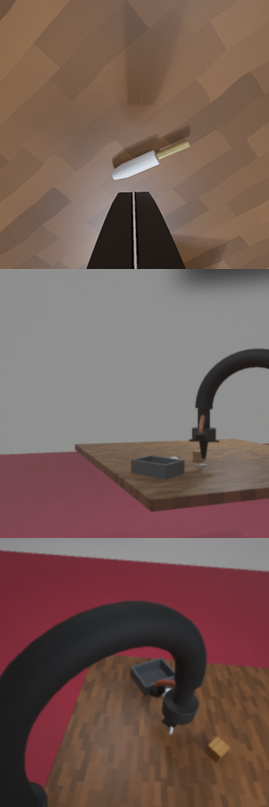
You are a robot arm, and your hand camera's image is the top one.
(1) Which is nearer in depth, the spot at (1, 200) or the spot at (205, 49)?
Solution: The spot at (205, 49)
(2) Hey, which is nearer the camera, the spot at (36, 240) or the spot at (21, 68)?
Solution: The spot at (21, 68)
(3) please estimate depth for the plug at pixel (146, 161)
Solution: Roughly 10.8 centimeters
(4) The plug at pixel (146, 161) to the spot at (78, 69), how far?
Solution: Roughly 5.4 centimeters
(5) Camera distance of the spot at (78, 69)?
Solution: Roughly 9.7 centimeters
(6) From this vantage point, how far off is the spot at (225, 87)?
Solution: Roughly 10.1 centimeters
